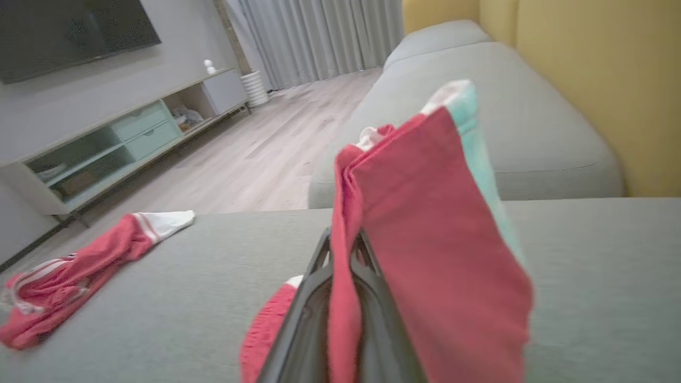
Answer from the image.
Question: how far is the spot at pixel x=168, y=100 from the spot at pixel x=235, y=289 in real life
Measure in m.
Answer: 2.76 m

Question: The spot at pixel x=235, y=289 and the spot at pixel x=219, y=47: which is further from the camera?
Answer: the spot at pixel x=219, y=47

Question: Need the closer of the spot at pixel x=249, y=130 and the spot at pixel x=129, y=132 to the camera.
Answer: the spot at pixel x=129, y=132

